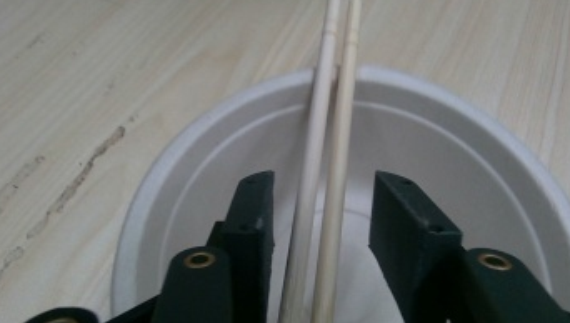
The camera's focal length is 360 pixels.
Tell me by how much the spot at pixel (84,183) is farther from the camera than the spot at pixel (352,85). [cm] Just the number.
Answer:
5
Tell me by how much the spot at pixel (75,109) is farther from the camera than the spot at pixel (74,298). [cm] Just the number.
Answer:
4
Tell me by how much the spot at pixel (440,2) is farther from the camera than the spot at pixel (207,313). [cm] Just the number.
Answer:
16
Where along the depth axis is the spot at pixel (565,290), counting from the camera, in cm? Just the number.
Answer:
10
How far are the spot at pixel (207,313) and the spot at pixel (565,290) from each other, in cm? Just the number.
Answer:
10
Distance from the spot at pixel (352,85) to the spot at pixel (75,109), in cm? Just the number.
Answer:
14
